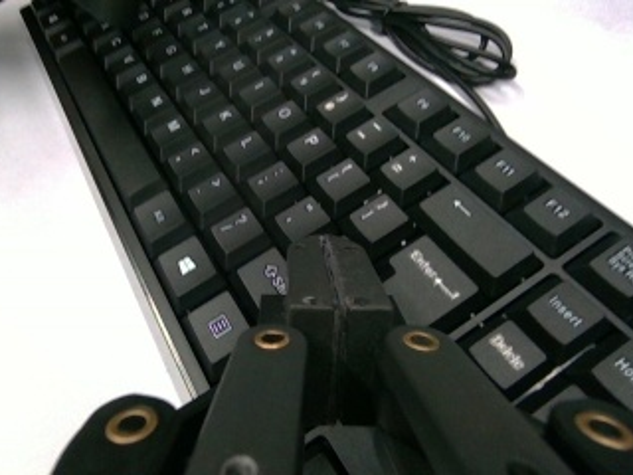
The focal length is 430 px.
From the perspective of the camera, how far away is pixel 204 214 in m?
0.14

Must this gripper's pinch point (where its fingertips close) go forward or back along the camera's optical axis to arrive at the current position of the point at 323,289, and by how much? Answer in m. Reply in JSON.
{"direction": "back", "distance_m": 0.035}

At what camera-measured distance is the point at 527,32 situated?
206 mm

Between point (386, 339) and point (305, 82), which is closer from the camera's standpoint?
point (386, 339)

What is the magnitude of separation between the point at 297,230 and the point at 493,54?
0.12 metres

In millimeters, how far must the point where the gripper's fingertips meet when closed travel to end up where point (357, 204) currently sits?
37

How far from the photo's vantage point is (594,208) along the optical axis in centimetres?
13.1

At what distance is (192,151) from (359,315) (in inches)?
4.38

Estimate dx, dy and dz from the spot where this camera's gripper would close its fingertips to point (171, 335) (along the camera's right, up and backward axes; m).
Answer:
(-0.042, -0.023, -0.013)

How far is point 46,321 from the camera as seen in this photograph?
14.5 centimetres

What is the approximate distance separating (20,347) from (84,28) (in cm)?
16.9

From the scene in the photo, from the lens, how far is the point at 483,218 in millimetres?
130

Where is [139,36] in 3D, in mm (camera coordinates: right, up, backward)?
(-87, 99, -204)

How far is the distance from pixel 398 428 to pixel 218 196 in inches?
3.99

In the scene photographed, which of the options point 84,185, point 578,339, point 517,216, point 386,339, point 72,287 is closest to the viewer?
point 386,339

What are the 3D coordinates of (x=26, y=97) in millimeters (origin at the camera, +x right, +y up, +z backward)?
(-155, 75, -216)

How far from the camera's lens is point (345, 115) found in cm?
15.8

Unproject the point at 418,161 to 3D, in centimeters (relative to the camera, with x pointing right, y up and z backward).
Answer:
(3.3, 2.5, -14.3)

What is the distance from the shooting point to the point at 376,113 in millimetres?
162

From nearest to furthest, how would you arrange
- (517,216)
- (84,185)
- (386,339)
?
(386,339) < (517,216) < (84,185)

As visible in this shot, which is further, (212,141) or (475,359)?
(212,141)

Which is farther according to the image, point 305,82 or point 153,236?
point 305,82

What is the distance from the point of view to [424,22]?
0.669ft

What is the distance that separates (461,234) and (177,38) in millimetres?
167

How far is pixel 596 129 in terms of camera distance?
0.557ft

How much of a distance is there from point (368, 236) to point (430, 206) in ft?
0.07

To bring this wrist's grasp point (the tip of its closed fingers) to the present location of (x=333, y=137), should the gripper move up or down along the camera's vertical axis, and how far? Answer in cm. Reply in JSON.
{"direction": "up", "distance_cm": 4.3}
